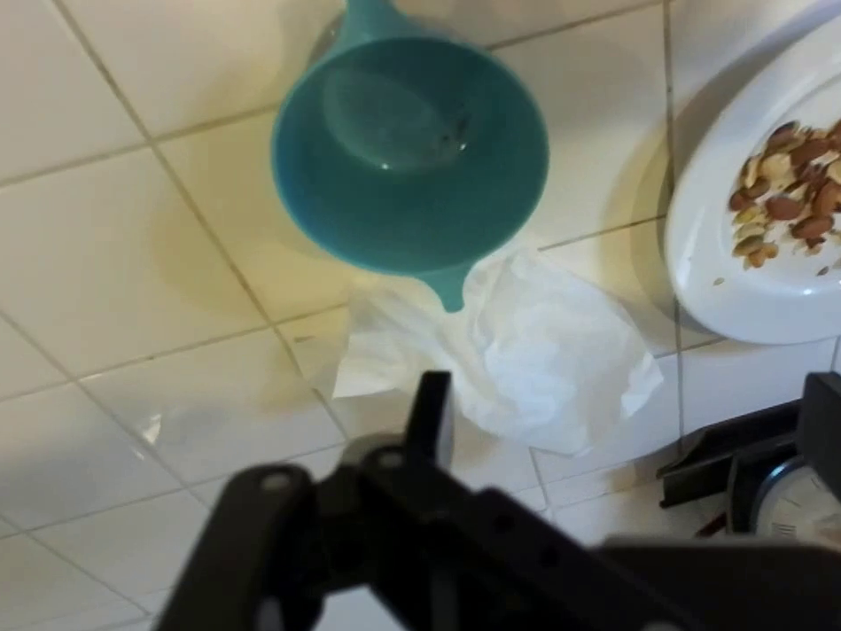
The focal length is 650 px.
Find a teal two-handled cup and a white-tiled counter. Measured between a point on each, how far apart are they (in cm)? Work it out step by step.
Teal two-handled cup: at (408, 159), depth ≈ 29.1 cm
White-tiled counter: at (81, 257), depth ≈ 30.0 cm
Offset across the image ≈ 15.8 cm
Depth offset = 30.0 - 29.1 = 0.9 cm
Straight-line distance = √(offset across the image² + depth offset²) = √(15.8² + 0.9²) = 15.8 cm
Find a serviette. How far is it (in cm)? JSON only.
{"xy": [551, 364], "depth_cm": 36.9}
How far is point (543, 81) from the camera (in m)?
0.283
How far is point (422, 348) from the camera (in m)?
0.373
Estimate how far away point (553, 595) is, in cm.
7.6
